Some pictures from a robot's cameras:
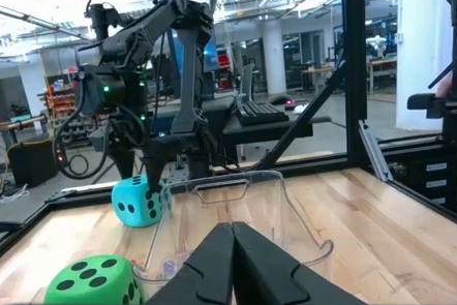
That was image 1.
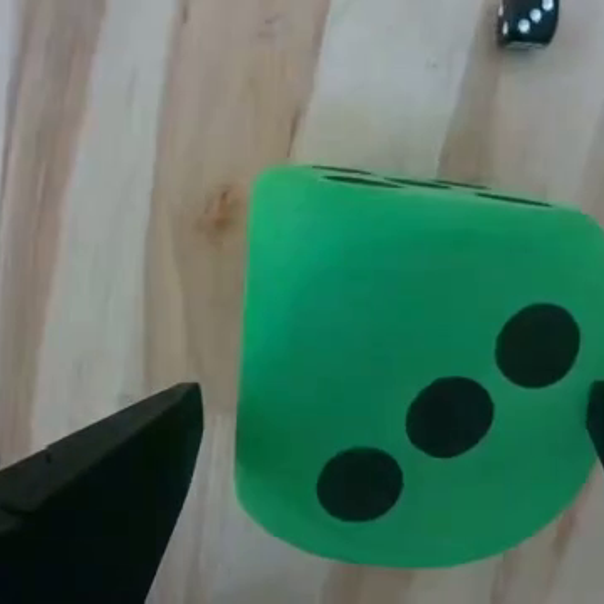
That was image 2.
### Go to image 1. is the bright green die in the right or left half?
left

